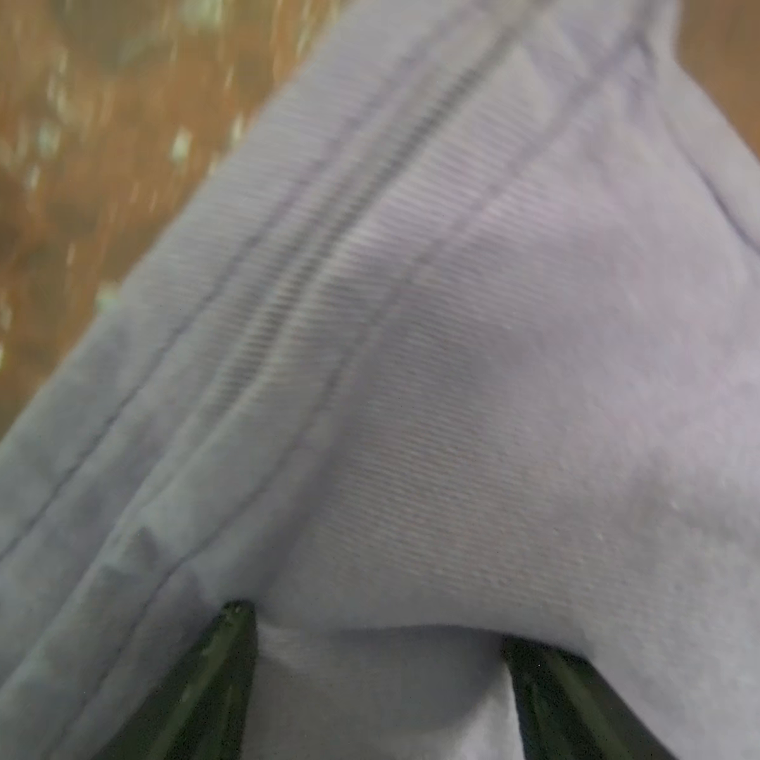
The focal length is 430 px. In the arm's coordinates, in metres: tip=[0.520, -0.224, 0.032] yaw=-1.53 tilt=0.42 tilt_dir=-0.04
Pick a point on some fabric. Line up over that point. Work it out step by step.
Fabric: pixel (488, 375)
Where the gripper would land: (379, 617)
Offset right in the picture ≈ 0.023 m
Offset up in the picture ≈ 0.051 m
Picture right, in the arm's axes = (cos(yaw), sin(yaw)) = (cos(-1.53), sin(-1.53)) = (0.041, -0.999)
Picture up, in the arm's axes = (-sin(yaw), cos(yaw)) = (0.999, 0.041)
Move = offset right × picture right + offset up × picture up = 0.023 × (0.041, -0.999) + 0.051 × (0.999, 0.041) = (0.052, -0.021) m
Goal = tip + move = (0.520, -0.224) + (0.052, -0.021) = (0.572, -0.245) m
Distance to move = √(0.052² + (-0.021)²) = 0.056 m
Lined up already (within 0.02 m)? 0.056 ≥ 0.02, so no
